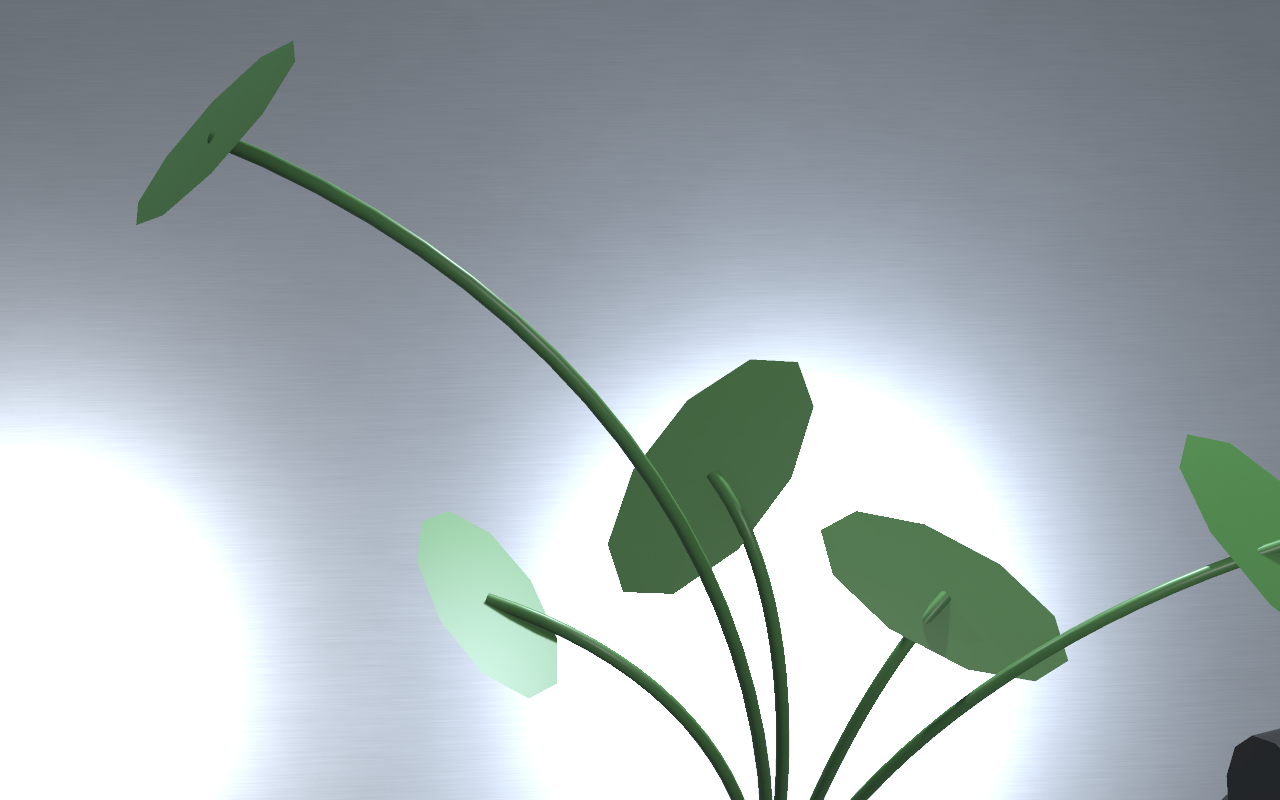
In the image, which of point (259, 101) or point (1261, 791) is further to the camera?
point (1261, 791)

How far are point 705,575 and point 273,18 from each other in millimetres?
663

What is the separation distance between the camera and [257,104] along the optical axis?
49.1cm

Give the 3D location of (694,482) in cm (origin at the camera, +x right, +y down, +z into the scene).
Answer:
(1.5, 2.3, 58.7)

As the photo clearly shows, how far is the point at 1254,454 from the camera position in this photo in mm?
1000

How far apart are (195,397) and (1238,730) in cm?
48.9

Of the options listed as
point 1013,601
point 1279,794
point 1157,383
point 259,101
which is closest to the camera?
point 259,101

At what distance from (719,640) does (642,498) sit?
0.35 meters

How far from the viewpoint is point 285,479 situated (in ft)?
3.14

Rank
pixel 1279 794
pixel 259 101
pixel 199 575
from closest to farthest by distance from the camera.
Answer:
pixel 259 101 < pixel 1279 794 < pixel 199 575

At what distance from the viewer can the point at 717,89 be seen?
1.12 metres

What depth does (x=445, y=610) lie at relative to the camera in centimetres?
58.6

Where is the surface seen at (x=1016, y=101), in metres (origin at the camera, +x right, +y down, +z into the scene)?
(0.201, -0.159, 1.133)

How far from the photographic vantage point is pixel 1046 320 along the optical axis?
1.04 metres

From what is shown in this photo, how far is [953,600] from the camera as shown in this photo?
0.63 metres

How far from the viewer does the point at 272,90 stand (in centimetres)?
48.5

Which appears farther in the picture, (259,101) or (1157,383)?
(1157,383)

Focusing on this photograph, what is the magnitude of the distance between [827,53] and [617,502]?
0.32 metres

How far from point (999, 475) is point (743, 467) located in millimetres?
416

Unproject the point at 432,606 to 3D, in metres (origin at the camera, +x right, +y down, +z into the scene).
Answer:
(-0.090, 0.090, 0.921)

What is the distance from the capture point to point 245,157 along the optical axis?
511 millimetres

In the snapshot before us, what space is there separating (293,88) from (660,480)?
62.2 centimetres
